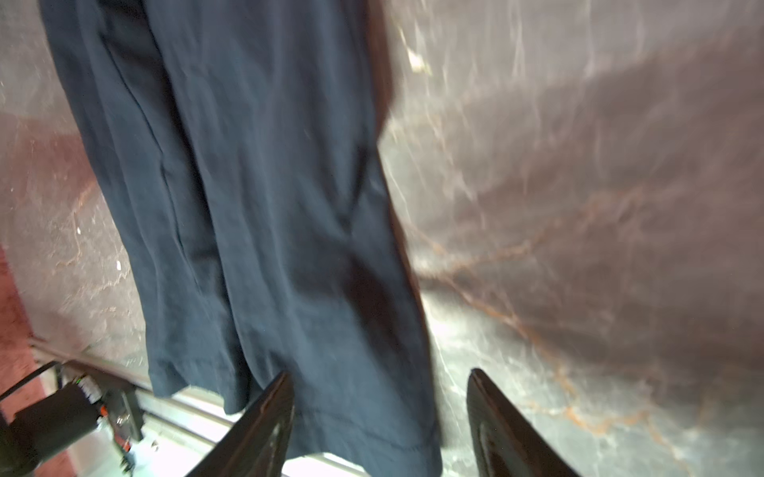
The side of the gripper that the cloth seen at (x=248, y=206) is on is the left.
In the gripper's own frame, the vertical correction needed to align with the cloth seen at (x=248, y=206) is 0.035 m up.
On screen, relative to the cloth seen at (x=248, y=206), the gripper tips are lower.
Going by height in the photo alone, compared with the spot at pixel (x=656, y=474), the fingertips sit higher.
